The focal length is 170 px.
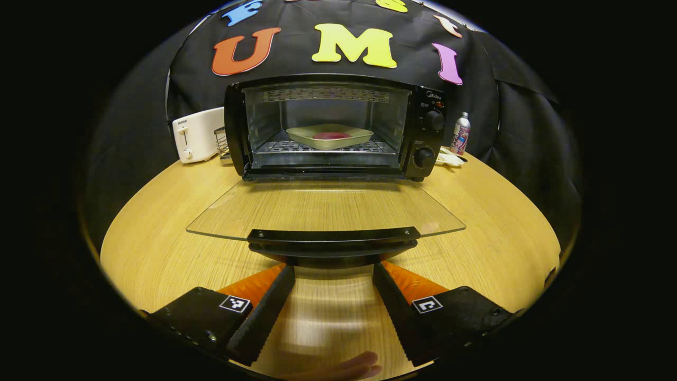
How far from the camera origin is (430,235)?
177 millimetres

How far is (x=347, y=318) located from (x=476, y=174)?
46.6 cm

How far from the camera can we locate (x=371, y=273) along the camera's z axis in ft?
0.462

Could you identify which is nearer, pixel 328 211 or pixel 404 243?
pixel 404 243

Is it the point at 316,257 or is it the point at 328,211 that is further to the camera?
the point at 328,211

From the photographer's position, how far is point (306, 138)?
272 millimetres

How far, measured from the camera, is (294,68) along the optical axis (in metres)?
0.431

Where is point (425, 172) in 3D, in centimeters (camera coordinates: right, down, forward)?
(14.8, -4.1, 25.0)

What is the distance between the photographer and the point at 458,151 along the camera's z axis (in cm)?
44.9

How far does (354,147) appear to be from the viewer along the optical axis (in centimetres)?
27.6

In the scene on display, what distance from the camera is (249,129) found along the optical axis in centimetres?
22.1

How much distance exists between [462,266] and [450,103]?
2.444 feet

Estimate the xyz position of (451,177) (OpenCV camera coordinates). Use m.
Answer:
(0.253, -0.040, 0.306)

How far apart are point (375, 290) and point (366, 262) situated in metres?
0.039

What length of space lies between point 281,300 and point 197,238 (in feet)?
0.512

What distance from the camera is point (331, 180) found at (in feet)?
0.916

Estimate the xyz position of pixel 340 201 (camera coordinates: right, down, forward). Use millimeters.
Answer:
(6, 12, 232)

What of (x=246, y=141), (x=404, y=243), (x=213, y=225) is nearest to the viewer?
(x=404, y=243)

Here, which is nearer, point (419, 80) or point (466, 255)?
point (466, 255)

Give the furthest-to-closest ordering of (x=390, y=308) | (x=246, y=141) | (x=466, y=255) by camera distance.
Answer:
(x=246, y=141), (x=466, y=255), (x=390, y=308)

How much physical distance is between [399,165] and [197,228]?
0.320 m

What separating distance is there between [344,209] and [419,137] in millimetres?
159

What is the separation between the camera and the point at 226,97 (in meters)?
0.158
